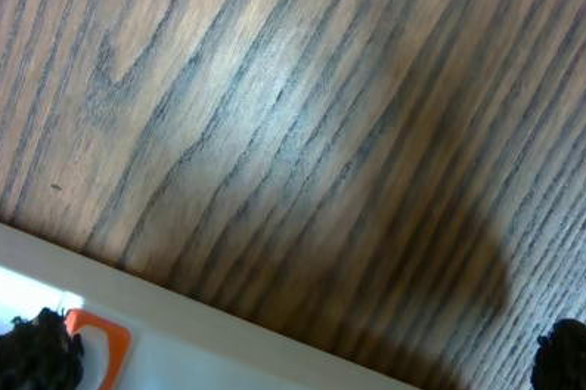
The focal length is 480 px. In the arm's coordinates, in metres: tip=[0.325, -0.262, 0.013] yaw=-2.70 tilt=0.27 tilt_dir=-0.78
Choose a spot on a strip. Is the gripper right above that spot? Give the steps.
Strip: at (191, 347)
Where the gripper would land: (325, 294)
Error right in the image ~ -0.028 m
Error up in the image ~ -0.005 m
Image right, in the arm's axes = (cos(yaw), sin(yaw)) = (cos(-2.70), sin(-2.70)) = (-0.904, -0.427)
Image up, in the arm's axes = (-sin(yaw), cos(yaw)) = (0.427, -0.904)
Move = error right * image right + error up * image up = -0.028 * (-0.904, -0.427) + (-0.005) * (0.427, -0.904) = (0.023, 0.016) m
New position = tip + move = (0.325, -0.262) + (0.023, 0.016) = (0.348, -0.246) m
Length of the move = sqrt(0.023**2 + 0.016**2) = 0.028 m
Lined up (within 0.02 m)? 0.028 >= 0.02, so no
